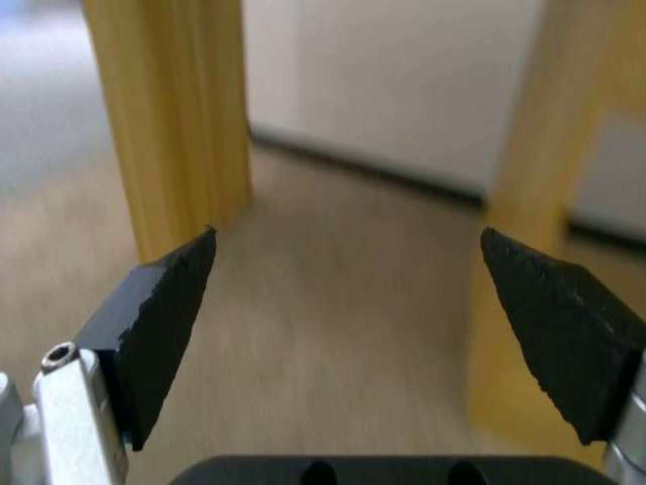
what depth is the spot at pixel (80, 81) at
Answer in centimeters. 162.2 cm
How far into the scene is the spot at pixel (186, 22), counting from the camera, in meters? 0.706 m
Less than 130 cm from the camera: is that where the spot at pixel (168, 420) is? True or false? true
